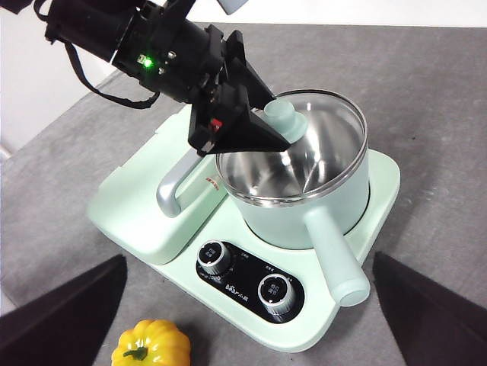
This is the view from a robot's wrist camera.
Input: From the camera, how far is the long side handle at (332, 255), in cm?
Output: 28.7 cm
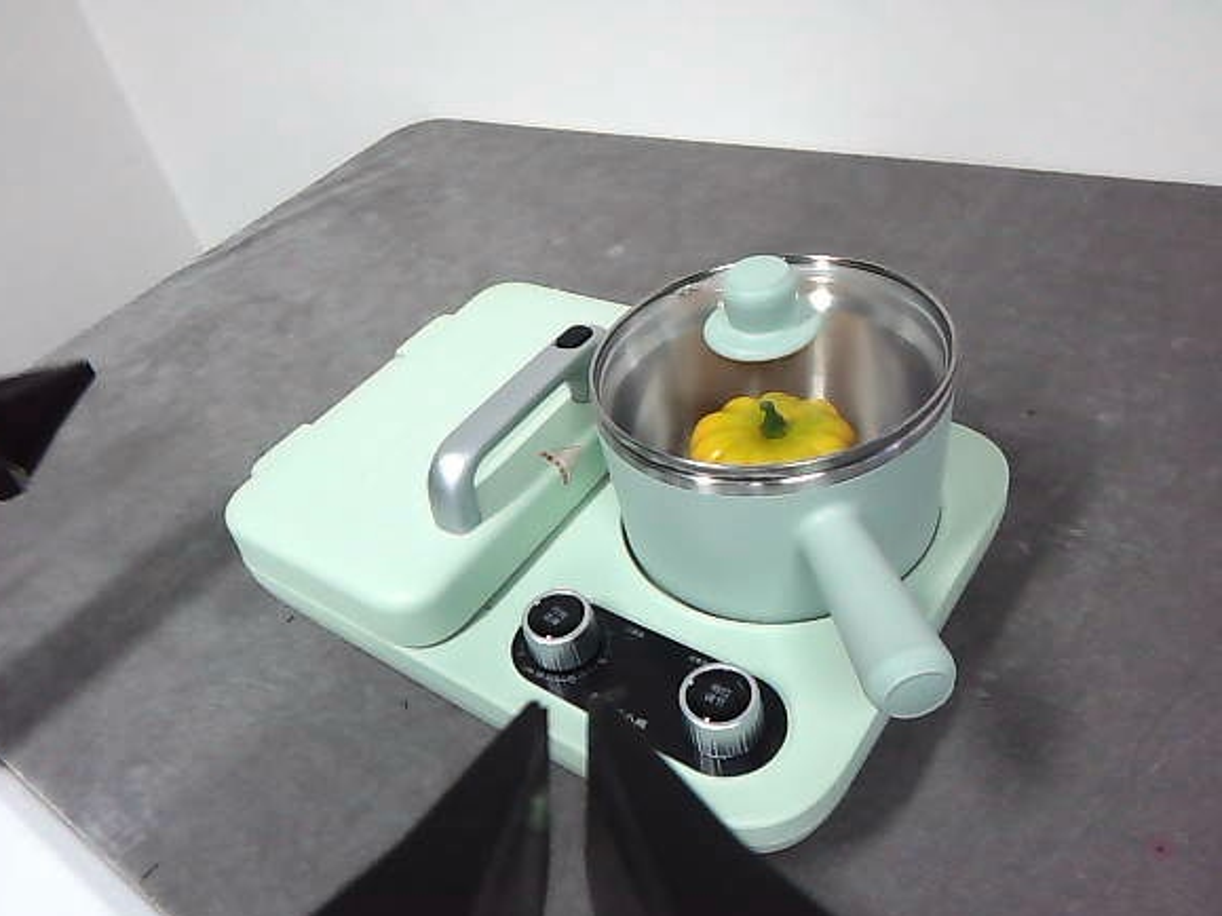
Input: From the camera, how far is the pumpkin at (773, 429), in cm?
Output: 42.2 cm
